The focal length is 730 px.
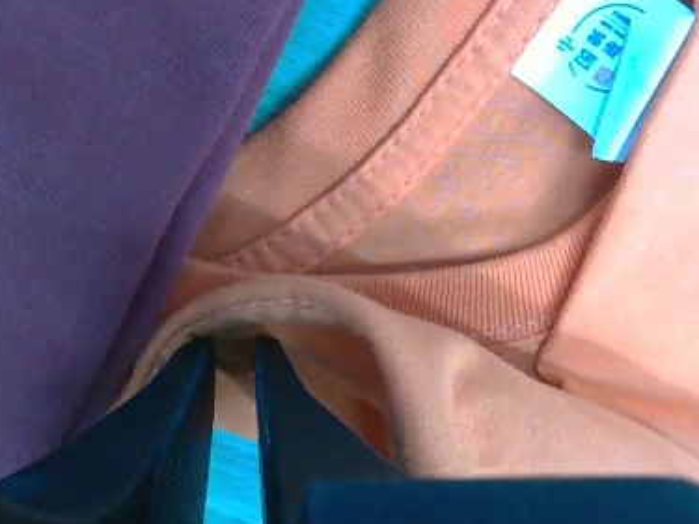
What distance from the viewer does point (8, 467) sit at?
111mm

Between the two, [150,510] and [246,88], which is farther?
[246,88]

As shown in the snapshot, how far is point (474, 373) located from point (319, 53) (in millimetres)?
65

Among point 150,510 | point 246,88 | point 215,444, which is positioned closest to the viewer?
point 150,510

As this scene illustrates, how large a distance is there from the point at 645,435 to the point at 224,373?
0.09 meters

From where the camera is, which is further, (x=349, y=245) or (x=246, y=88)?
(x=349, y=245)

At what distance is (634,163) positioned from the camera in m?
0.14

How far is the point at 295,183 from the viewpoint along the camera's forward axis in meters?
0.14

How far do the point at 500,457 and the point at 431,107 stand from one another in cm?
6.5

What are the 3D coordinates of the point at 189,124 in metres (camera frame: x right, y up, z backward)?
(-0.021, 0.018, -0.095)

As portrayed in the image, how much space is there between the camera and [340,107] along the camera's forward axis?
13.4 cm

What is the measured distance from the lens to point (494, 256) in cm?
15.0

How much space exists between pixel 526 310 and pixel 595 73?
4.7 cm

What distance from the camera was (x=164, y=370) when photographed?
116mm

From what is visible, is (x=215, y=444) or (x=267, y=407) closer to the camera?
(x=267, y=407)

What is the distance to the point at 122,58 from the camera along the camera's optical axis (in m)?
0.09

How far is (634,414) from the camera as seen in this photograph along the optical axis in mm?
162

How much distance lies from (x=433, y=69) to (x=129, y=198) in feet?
0.21

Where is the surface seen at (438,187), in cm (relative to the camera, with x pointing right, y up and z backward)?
(1.7, 1.4, -14.1)

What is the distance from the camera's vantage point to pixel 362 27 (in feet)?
0.43

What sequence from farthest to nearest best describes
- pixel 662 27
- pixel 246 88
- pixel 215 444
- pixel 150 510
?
pixel 215 444 > pixel 662 27 > pixel 246 88 > pixel 150 510

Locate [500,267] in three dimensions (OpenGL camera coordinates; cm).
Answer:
(2.9, -0.1, -14.9)

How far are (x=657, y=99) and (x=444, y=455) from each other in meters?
0.07
